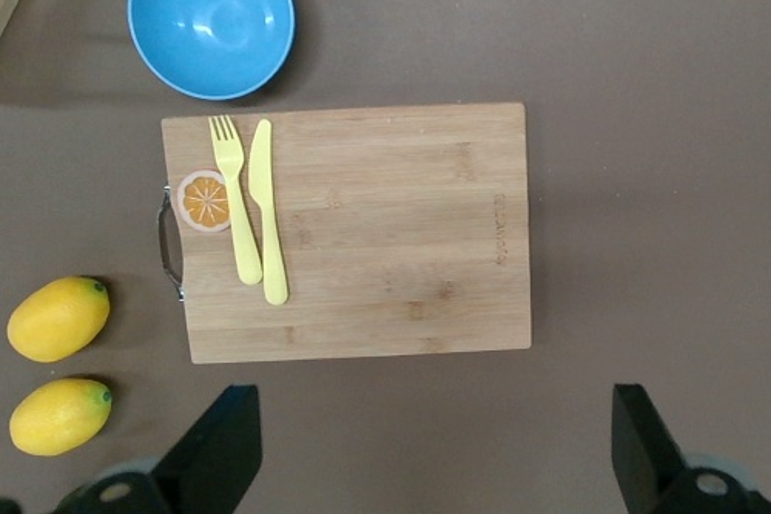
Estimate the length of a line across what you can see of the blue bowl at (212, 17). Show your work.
True size: about 13.2 cm
Opposite edges: (128, 15), (293, 15)
Size in the image = 293 - 128 = 165 px
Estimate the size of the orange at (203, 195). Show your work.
True size: about 5.6 cm
Opposite edges: (203, 170), (203, 230)
Size in the image = 230 - 170 = 60 px
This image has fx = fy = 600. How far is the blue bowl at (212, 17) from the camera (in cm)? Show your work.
Depth = focal length * true size / size in the image = 600 * 13.2 / 165 = 48.0 cm
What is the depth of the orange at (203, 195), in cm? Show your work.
Depth = focal length * true size / size in the image = 600 * 5.6 / 60 = 56.0 cm
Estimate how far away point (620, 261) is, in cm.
58.3
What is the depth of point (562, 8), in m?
0.546
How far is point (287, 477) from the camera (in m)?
0.606
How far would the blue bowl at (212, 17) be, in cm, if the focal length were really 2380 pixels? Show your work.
Depth = focal length * true size / size in the image = 2380 * 13.2 / 165 = 190.4 cm
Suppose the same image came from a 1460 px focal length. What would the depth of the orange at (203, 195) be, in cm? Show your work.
Depth = focal length * true size / size in the image = 1460 * 5.6 / 60 = 136.3 cm
